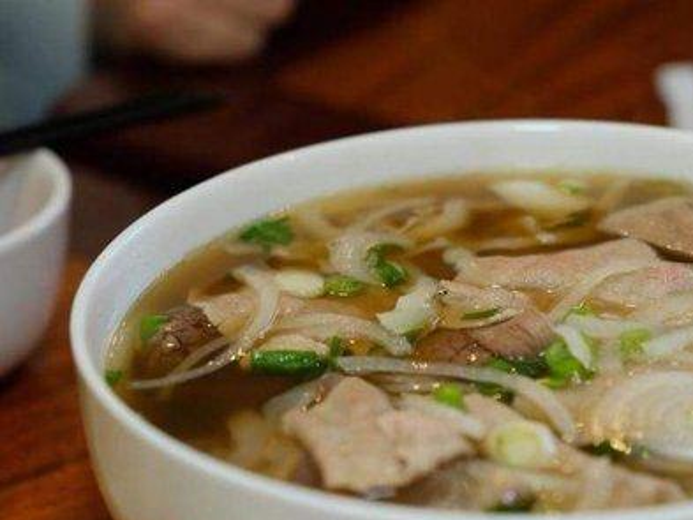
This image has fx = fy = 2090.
width (the chopped green onion @ (288, 364)) (millimeters): 6
the sliced white onion @ (471, 376) actual length (millimeters): 54
distance from camera to the sliced beef @ (577, 471) (millimeters): 441
line length the chopped green onion @ (288, 364) to the sliced white onion @ (471, 376) (millimeters): 45
measured depth of the chopped green onion @ (288, 364) (millimeters): 487
depth at the sliced white onion @ (471, 376) (millimeters): 474
